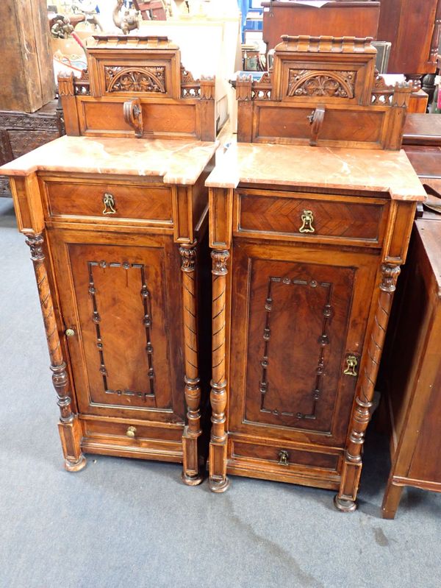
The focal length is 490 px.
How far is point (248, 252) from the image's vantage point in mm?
1471

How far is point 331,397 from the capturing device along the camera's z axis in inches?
64.9

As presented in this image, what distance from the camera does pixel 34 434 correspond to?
206 cm

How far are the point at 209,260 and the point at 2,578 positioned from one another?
1.20 meters

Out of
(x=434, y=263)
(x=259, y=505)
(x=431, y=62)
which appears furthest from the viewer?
(x=431, y=62)

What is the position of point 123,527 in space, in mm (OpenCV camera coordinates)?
(-327, 789, 1660)

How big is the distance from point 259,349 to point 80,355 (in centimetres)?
64

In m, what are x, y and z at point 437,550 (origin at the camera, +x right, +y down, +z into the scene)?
(0.71, 0.84, 1.60)

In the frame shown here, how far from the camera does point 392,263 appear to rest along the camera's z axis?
1349 millimetres

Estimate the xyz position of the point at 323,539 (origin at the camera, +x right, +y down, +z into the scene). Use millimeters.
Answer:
(344, 817, 1633)

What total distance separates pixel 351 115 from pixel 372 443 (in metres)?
1.29

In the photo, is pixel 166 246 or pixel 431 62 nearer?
pixel 166 246

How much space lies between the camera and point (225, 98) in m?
2.41

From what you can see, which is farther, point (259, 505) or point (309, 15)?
point (309, 15)

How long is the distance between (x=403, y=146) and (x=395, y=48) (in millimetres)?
1122

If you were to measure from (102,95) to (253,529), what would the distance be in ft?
5.14

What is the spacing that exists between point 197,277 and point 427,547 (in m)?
1.16

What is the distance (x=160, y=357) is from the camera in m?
1.72

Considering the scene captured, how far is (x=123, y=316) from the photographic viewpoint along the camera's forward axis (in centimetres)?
166

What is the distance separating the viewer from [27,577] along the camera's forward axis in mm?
1502

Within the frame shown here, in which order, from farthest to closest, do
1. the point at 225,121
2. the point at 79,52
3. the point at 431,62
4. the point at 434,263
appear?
the point at 79,52
the point at 431,62
the point at 225,121
the point at 434,263

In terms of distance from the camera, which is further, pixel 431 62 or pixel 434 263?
pixel 431 62

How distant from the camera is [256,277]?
1512 mm
